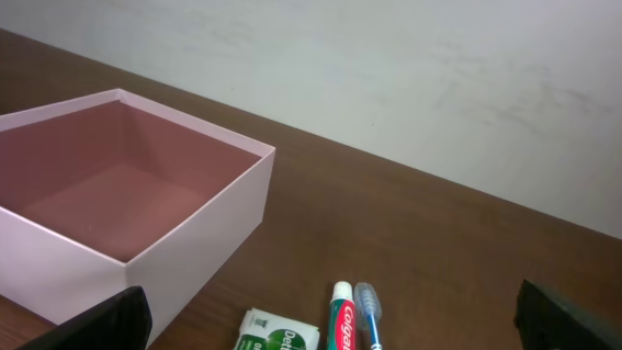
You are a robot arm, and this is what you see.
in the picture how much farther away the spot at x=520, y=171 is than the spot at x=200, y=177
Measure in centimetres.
17.0 centimeters

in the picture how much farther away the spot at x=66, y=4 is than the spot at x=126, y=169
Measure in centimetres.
26.2 centimeters

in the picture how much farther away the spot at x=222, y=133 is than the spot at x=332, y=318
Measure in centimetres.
8.4 centimeters

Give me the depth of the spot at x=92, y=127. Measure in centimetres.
37.6 centimeters

